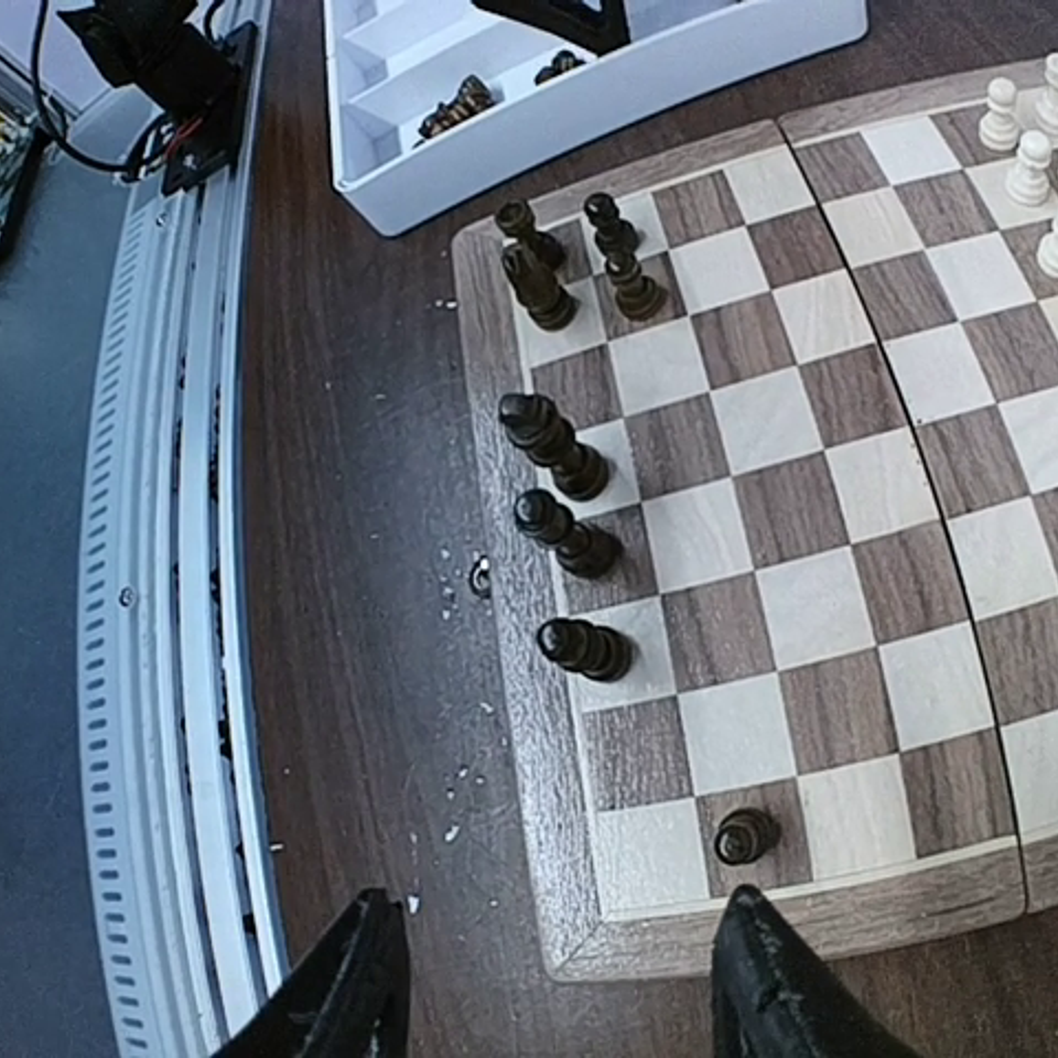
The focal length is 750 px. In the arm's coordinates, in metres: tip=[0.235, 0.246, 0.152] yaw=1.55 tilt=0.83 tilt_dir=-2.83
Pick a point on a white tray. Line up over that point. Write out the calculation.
White tray: pixel (682, 60)
Spot straight below the gripper: (698, 851)
Gap right in the picture ≈ 0.030 m, ignoring height (the point only appears left of the landing spot because of the viewpoint)
Gap up in the picture ≈ 0.311 m
Picture right, in the arm's axes = (cos(yaw), sin(yaw)) = (cos(1.55), sin(1.55)) = (0.021, 1.000)
Picture up, in the arm's axes = (-sin(yaw), cos(yaw)) = (-1.000, 0.021)
Move = gap right * picture right + gap up * picture up = 0.030 * (0.021, 1.000) + 0.311 * (-1.000, 0.021) = (-0.310, 0.037) m
Goal = tip + move = (0.235, 0.246) + (-0.310, 0.037) = (-0.075, 0.283) m
Distance to move = sqrt((-0.310)^2 + 0.037^2) = 0.312 m
Lined up to begin with (within 0.02 m)? 0.312 >= 0.02, so no
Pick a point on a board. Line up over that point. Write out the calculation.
Board: pixel (849, 671)
Spot straight below the gripper: (698, 851)
Gap right in the picture ≈ 0.047 m
Gap up in the picture ≈ 0.047 m
Picture right, in the arm's axes = (cos(yaw), sin(yaw)) = (cos(1.55), sin(1.55)) = (0.021, 1.000)
Picture up, in the arm's axes = (-sin(yaw), cos(yaw)) = (-1.000, 0.021)
Move = gap right * picture right + gap up * picture up = 0.047 * (0.021, 1.000) + 0.047 * (-1.000, 0.021) = (-0.046, 0.048) m
Goal = tip + move = (0.235, 0.246) + (-0.046, 0.048) = (0.189, 0.294) m
Distance to move = sqrt((-0.046)^2 + 0.048^2) = 0.066 m
Lined up to begin with (within 0.02 m)? 0.066 >= 0.02, so no
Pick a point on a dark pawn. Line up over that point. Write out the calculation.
Dark pawn: pixel (594, 651)
Spot straight below the gripper: (698, 851)
Gap right in the picture ≈ -0.021 m
Gap up in the picture ≈ 0.057 m
Picture right, in the arm's axes = (cos(yaw), sin(yaw)) = (cos(1.55), sin(1.55)) = (0.021, 1.000)
Picture up, in the arm's axes = (-sin(yaw), cos(yaw)) = (-1.000, 0.021)
Move = gap right * picture right + gap up * picture up = -0.021 * (0.021, 1.000) + 0.057 * (-1.000, 0.021) = (-0.057, -0.020) m
Goal = tip + move = (0.235, 0.246) + (-0.057, -0.020) = (0.178, 0.226) m
Distance to move = sqrt((-0.057)^2 + (-0.020)^2) = 0.060 m
Lined up to begin with (within 0.02 m)? 0.060 >= 0.02, so no
